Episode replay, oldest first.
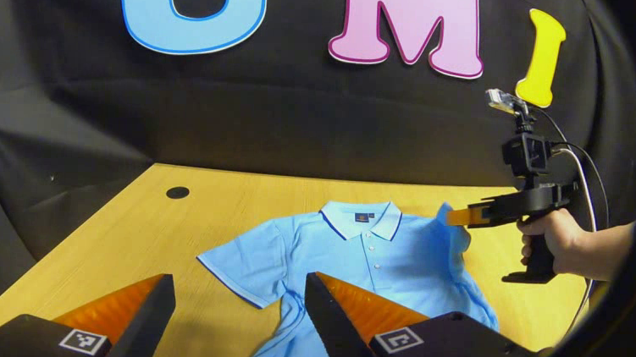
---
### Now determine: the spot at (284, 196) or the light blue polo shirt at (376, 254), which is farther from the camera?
the spot at (284, 196)

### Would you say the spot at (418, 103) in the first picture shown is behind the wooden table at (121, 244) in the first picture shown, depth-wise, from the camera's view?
yes

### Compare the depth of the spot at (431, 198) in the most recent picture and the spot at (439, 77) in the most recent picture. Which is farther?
the spot at (431, 198) in the most recent picture

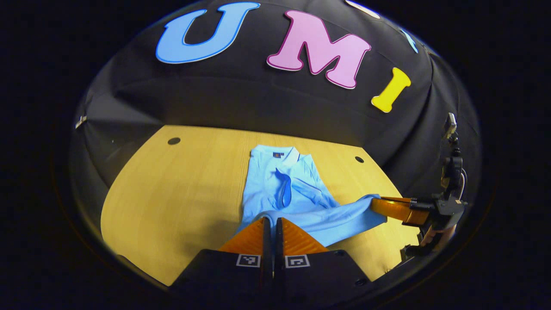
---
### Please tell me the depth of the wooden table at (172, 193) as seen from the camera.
around 10.1 in

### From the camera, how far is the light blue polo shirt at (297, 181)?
around 14.8 in

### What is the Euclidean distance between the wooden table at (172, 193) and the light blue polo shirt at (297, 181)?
around 13.1 in

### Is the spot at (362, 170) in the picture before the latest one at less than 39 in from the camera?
yes

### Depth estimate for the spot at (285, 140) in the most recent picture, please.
around 22.8 in

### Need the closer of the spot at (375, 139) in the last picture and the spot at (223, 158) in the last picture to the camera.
the spot at (223, 158) in the last picture

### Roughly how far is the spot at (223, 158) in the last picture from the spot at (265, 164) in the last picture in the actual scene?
around 5.2 in

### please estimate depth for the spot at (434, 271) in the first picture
around 16.4 in

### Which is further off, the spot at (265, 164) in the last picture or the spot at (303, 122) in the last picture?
the spot at (303, 122) in the last picture

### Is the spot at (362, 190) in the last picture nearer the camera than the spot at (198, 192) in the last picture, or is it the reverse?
the spot at (198, 192) in the last picture

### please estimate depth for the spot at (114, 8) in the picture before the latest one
around 12.7 in

